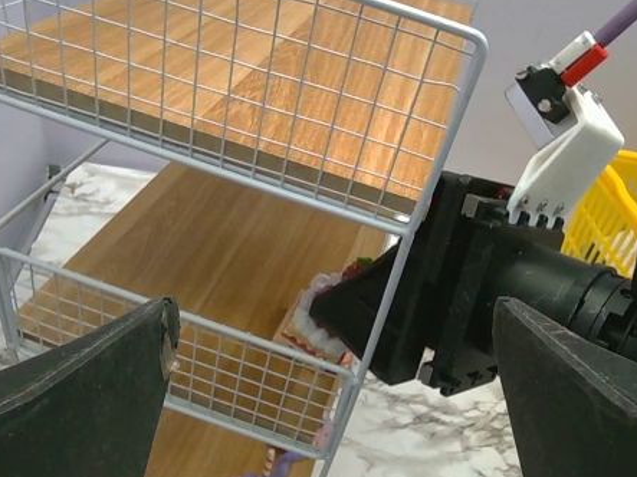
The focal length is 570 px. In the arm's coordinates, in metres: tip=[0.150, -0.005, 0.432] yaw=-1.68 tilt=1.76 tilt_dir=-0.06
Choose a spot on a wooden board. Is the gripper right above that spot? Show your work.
Wooden board: at (112, 84)
Spot straight below the gripper: (326, 333)
Gap right in the picture: about -0.093 m
Gap up in the picture: about 0.112 m
Picture right, in the arm's axes = (cos(yaw), sin(yaw)) = (cos(-1.68), sin(-1.68)) = (-0.109, -0.994)
Picture up, in the arm's axes = (-sin(yaw), cos(yaw)) = (0.994, -0.109)
Move = gap right * picture right + gap up * picture up = -0.093 * (-0.109, -0.994) + 0.112 * (0.994, -0.109) = (0.121, 0.080) m
Target = tip + move = (0.150, -0.005) + (0.121, 0.080) = (0.271, 0.075) m
Length of the move = sqrt(0.121^2 + 0.080^2) = 0.145 m
Lined up (within 0.02 m)? 0.145 >= 0.02, so no
